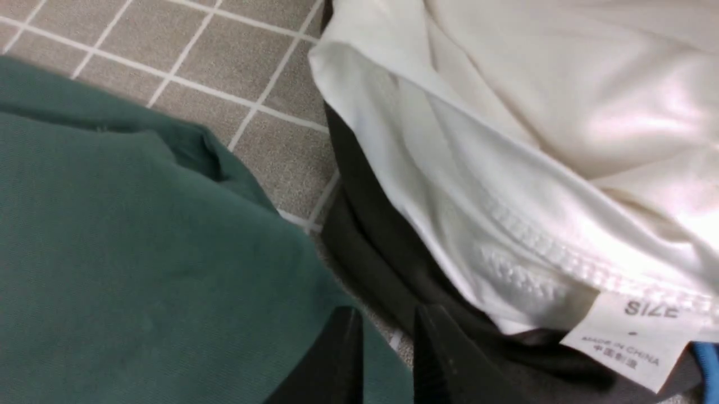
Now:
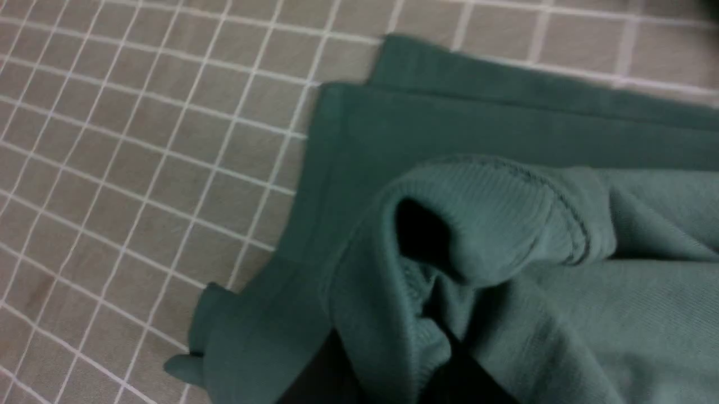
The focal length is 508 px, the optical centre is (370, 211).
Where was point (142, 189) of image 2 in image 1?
out of view
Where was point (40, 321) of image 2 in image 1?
out of view
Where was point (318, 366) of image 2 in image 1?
on the gripper
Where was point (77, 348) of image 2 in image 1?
out of view
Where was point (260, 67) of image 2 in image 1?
out of view
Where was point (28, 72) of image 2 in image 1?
out of view
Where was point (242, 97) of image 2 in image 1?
out of view
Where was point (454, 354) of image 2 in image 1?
on the gripper
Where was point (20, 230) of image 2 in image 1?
out of view
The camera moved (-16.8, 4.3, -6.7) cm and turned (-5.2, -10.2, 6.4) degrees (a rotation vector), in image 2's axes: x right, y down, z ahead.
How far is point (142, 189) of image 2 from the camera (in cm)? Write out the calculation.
In image 1: out of view, so can't triangulate
Depth by eye: about 42.4 cm
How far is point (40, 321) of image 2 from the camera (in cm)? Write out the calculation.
In image 1: out of view, so can't triangulate
Depth by eye: about 42.3 cm
